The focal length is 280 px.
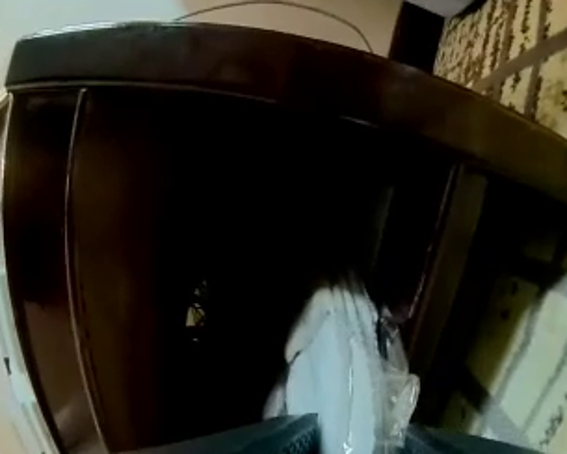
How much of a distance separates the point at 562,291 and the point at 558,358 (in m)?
0.047

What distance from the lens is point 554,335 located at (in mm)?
120

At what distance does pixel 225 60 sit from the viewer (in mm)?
119

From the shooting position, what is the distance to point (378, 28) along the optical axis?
0.585 m

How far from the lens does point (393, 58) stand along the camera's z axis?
0.584 meters

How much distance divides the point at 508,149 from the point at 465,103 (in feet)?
0.100

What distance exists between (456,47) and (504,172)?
1.674 feet

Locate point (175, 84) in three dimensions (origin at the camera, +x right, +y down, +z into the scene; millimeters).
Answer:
(-49, -63, 124)

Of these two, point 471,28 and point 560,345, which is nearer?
point 560,345

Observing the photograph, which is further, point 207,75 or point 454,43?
point 454,43

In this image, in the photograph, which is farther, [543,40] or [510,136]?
[543,40]

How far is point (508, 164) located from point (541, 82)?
195 mm

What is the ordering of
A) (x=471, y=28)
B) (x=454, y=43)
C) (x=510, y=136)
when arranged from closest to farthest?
(x=510, y=136) → (x=471, y=28) → (x=454, y=43)

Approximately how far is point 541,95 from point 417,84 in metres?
0.205

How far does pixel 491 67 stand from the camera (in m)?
0.295

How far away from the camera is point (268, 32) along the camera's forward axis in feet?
0.381

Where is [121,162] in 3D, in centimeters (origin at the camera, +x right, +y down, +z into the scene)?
(-9.3, -3.8, 16.0)

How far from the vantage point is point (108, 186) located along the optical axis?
15.6 cm

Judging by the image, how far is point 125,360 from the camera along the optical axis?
0.181 metres

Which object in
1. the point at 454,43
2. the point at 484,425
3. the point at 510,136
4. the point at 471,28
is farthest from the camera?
the point at 454,43

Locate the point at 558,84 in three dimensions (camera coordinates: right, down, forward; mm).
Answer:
(227, -141, 166)

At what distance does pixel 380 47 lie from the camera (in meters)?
0.590
